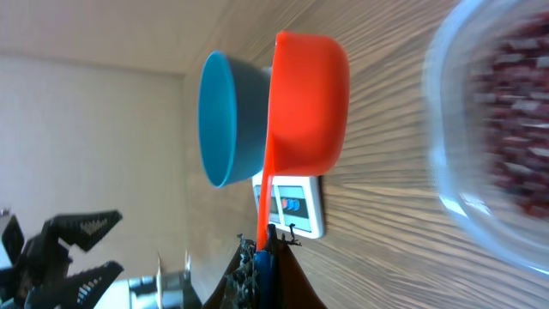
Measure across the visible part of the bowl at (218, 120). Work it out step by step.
Actual size ≈ 13.4 cm
Opposite edges: (228, 183), (235, 60)
Size in pixels = √((235 − 228)² + (183 − 60)²) = 123 px
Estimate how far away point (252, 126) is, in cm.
28.9
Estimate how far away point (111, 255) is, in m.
0.96
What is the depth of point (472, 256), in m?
0.18
